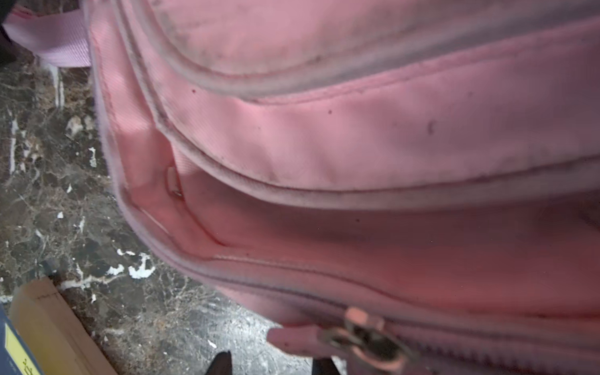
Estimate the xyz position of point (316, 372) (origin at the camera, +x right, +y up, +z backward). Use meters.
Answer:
(0.005, -0.051, -0.076)

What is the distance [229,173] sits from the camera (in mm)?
100

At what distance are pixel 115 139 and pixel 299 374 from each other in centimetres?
13.3

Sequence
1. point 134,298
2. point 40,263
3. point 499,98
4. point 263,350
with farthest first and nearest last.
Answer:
point 40,263
point 134,298
point 263,350
point 499,98

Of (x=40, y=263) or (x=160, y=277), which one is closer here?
(x=160, y=277)

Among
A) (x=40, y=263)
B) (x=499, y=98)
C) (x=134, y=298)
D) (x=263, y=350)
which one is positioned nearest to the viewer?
(x=499, y=98)

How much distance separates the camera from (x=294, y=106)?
0.283 ft

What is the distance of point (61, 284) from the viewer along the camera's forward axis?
6.74 inches

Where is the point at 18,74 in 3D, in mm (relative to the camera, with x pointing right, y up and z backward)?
(-209, 79, -183)

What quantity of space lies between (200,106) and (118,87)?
44 mm

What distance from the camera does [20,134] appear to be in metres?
0.18

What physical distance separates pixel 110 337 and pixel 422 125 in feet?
0.69

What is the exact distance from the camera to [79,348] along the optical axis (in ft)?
0.50

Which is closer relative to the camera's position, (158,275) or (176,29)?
(176,29)

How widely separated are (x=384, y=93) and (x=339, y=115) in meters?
0.01

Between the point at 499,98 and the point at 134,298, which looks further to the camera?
the point at 134,298

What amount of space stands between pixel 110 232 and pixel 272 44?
154mm

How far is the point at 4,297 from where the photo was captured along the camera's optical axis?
0.621 ft

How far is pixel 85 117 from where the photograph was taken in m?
0.16

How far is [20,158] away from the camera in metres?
0.18

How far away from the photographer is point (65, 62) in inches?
5.78

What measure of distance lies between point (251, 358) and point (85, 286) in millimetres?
128

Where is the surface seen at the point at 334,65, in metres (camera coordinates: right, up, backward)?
(0.009, 0.030, -0.076)
